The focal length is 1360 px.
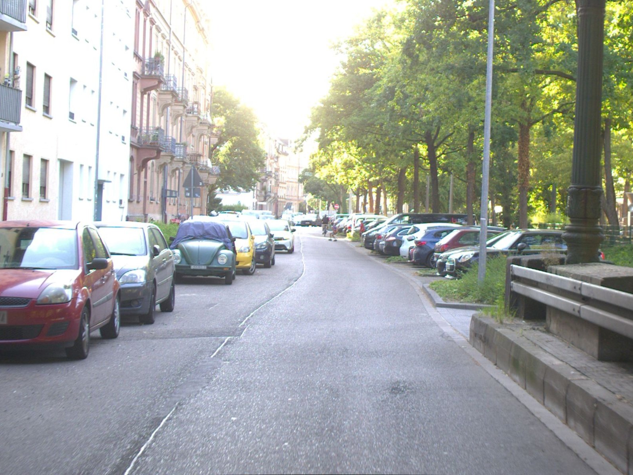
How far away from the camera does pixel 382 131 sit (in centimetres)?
6766

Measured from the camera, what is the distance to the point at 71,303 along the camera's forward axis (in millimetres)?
14086

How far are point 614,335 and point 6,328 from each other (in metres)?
6.22

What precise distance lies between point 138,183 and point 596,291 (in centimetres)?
5459

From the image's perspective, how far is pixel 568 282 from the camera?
13.0m

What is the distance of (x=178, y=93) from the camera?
7956cm

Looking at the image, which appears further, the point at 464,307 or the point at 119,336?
the point at 464,307

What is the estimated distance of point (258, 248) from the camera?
36150mm

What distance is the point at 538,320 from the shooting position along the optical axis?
15.3 meters

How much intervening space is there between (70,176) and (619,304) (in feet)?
125

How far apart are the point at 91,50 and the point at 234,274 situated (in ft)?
68.9

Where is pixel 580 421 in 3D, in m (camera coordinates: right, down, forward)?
(1.90, 1.32, 9.78)

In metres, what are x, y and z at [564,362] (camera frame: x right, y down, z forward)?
(2.11, 1.05, 11.52)

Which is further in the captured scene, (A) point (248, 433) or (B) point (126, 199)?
(B) point (126, 199)

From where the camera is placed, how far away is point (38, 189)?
137ft

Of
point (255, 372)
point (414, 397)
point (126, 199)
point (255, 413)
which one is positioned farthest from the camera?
point (126, 199)

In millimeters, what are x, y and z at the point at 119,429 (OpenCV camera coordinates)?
(-1437, 1394, 9904)

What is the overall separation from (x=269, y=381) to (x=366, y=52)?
4969 cm

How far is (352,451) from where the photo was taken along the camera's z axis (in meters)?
9.00

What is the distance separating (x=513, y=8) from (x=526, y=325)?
13925 millimetres

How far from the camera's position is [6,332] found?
44.7ft

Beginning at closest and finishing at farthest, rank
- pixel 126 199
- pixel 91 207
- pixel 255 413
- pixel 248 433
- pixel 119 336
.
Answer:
pixel 248 433, pixel 255 413, pixel 119 336, pixel 91 207, pixel 126 199

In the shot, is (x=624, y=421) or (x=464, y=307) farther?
(x=464, y=307)
